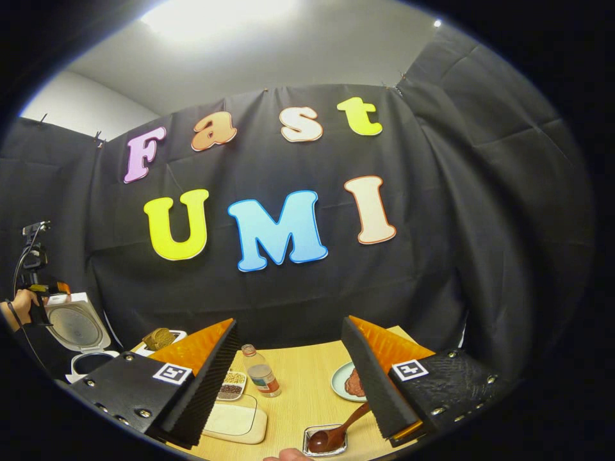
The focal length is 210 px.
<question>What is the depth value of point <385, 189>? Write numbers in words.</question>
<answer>Eight hundred thirteen millimetres.</answer>
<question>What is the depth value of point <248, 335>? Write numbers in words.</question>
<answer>Seven hundred thirty millimetres.</answer>
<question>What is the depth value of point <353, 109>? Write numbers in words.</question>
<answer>Eight hundred seventy-four millimetres.</answer>
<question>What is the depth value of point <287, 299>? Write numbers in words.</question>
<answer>Seven hundred fifty-two millimetres.</answer>
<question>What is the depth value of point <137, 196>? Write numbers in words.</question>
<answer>Seven hundred eleven millimetres.</answer>
